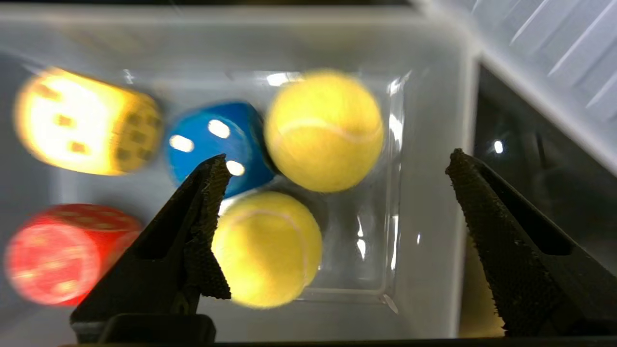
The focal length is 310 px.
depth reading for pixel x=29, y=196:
8.2 in
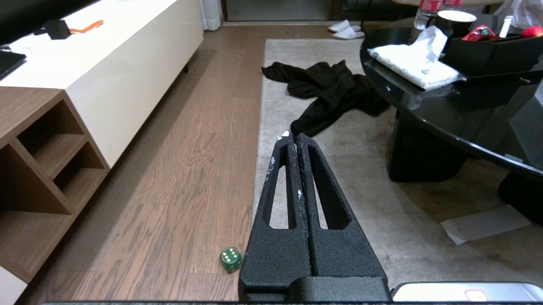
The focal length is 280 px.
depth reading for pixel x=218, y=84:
59.6 in
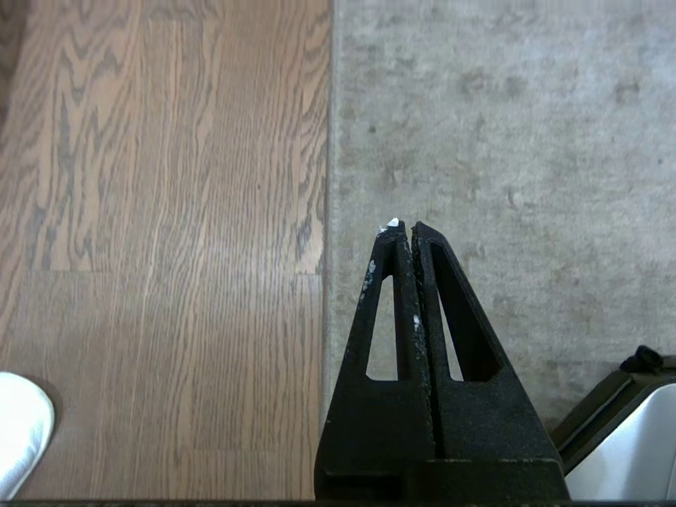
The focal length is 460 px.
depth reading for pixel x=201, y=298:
24.8 in
